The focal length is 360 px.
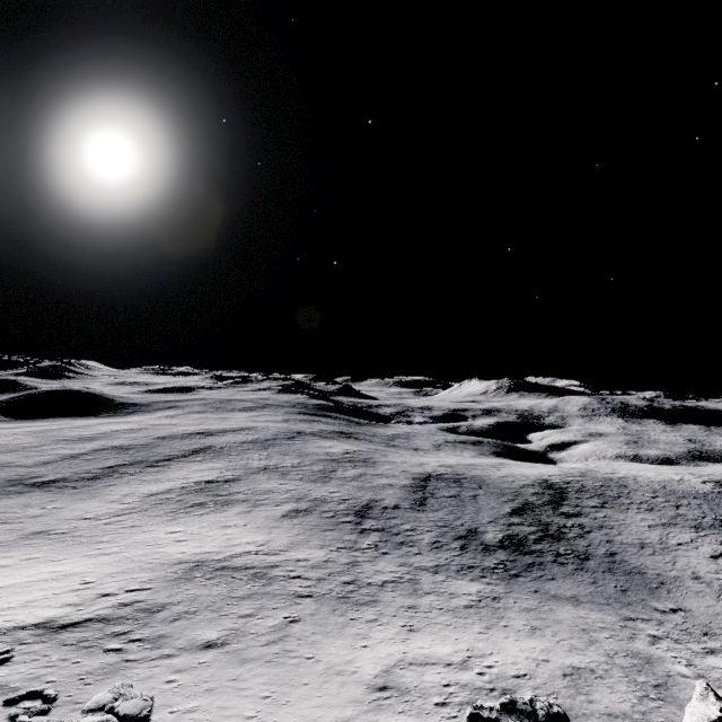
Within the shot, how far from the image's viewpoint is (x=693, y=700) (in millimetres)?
14344

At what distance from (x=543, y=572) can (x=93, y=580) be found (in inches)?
1334

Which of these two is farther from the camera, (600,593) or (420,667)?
(600,593)

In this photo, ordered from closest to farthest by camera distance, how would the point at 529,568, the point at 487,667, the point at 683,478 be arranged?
the point at 487,667, the point at 529,568, the point at 683,478

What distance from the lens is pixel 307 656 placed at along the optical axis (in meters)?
16.7

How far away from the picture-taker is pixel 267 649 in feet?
55.3

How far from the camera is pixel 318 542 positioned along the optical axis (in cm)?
3225

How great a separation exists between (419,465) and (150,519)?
41920mm

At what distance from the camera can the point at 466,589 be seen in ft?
88.6

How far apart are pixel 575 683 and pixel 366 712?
11146 mm

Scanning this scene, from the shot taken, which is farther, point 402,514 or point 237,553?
point 402,514

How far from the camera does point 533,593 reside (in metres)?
27.8

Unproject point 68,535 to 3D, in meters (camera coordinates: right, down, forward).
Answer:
(-27.27, 16.23, 33.62)

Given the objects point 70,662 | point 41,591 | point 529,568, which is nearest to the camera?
point 70,662

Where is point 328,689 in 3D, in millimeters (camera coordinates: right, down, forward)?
(-1292, 13216, 14508)

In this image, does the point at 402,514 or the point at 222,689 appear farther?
the point at 402,514

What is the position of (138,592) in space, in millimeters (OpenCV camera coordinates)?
(-12951, 13476, 20984)

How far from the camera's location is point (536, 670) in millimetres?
17969

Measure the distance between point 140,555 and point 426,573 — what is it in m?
22.0

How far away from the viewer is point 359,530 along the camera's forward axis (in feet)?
118

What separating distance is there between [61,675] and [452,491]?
44238mm

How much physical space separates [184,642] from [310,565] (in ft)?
37.2

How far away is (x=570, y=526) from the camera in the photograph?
41.2 meters
